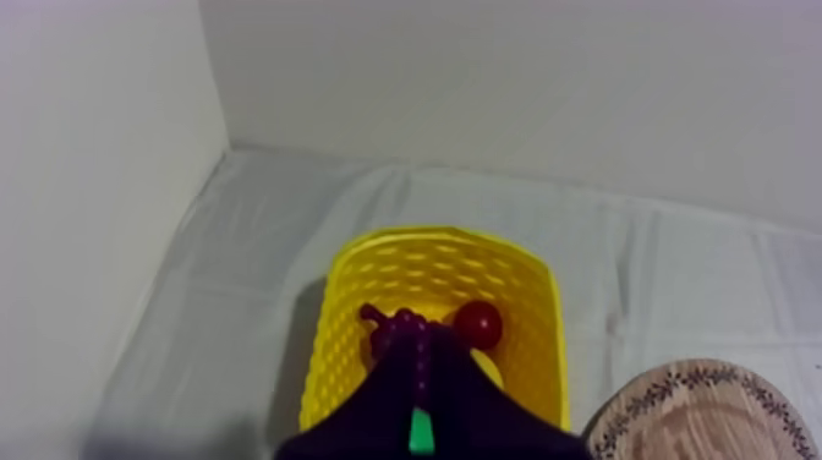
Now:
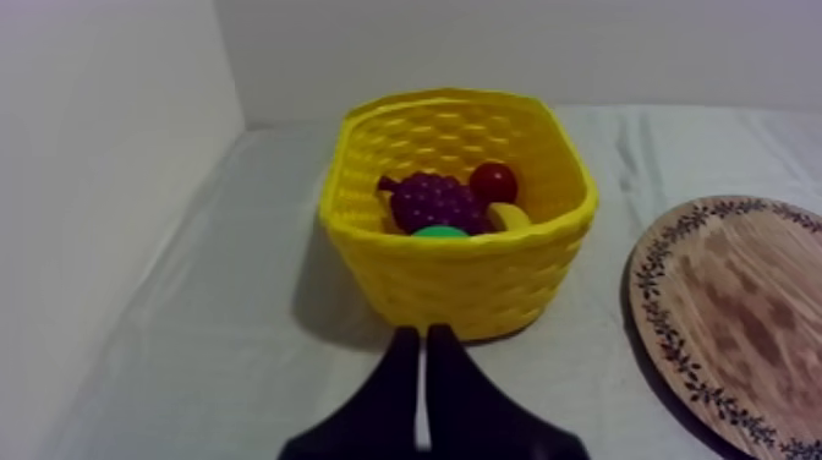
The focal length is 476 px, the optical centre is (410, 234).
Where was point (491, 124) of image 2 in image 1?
[490, 264]
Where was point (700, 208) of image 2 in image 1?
[673, 375]
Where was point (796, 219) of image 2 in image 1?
[760, 397]
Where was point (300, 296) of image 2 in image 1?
[277, 418]
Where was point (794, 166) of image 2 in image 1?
[781, 315]
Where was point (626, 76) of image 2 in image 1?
[646, 169]
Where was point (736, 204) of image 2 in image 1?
[709, 373]
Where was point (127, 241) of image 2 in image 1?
[104, 319]
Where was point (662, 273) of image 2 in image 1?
[611, 454]
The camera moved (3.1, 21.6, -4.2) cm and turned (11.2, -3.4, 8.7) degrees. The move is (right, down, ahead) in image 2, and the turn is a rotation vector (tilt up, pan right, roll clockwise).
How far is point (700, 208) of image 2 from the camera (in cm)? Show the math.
Same point in image 1: (673, 375)
Lens distortion: too large to triangulate
Depth by eye: about 43.7 cm
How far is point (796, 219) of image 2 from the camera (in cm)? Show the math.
Same point in image 1: (760, 397)
Lens distortion: too large to triangulate
Depth by eye: about 40.1 cm
